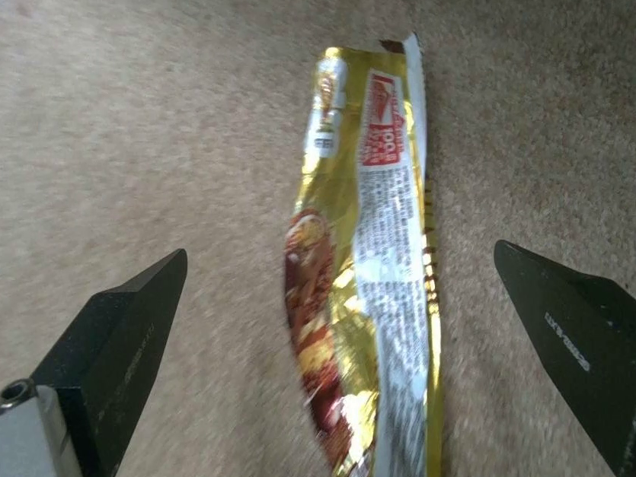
What's farther from the viewpoint: the point at (230, 428) or the point at (570, 449)?
Answer:
point at (230, 428)
Find the depth of the point at (231, 87). (in cm) Digits only.
Answer:
24
At what distance from the camera does the point at (158, 418) appear? (in cm) Digits only.
Answer:
19
How far does the camera sit from the point at (396, 321)? (in cm) Digits only.
Answer:
17
Is the point at (82, 67) more remote from the camera than the point at (218, 230)? Answer yes or no.
Answer:
Yes
Next, the distance between the point at (230, 428) and the point at (158, 418). (in cm) Digits only.
Answer:
4
Distance of the point at (570, 449) relative to the point at (218, 230)? (in cm) Digits only.
Answer:
19
